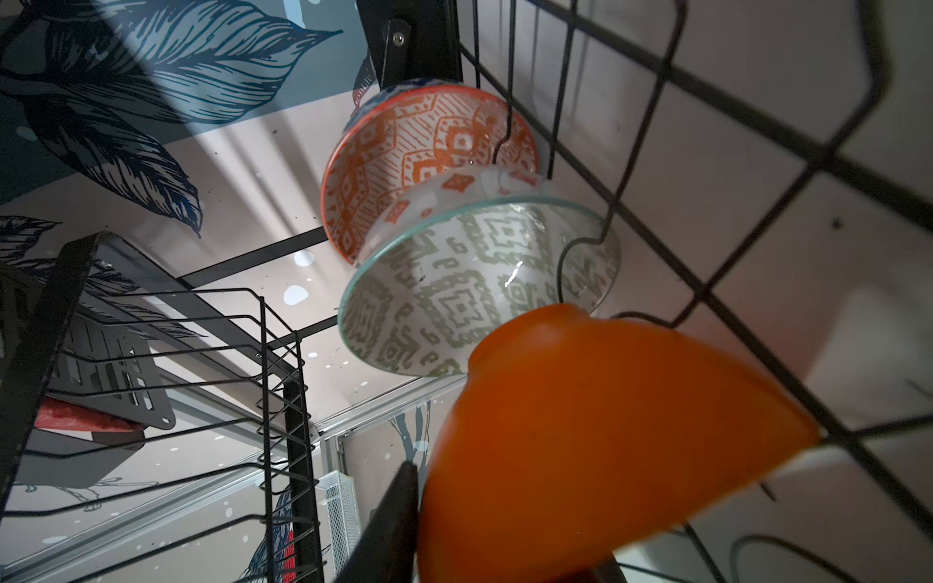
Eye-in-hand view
Question: Along the line the hand is pointing, how far ahead of the fingertips does the orange-white patterned bowl at (435, 128) lie?
a) 3.9 inches b) 6.1 inches
Answer: a

Question: In which direction and by how much should the end effector translate sideways to align with the orange-white patterned bowl at (435, 128)?
Answer: 0.4 inches left

Question: up or down in the cam view to aim at the orange-white patterned bowl at (435, 128)
a) down b) up
Answer: b

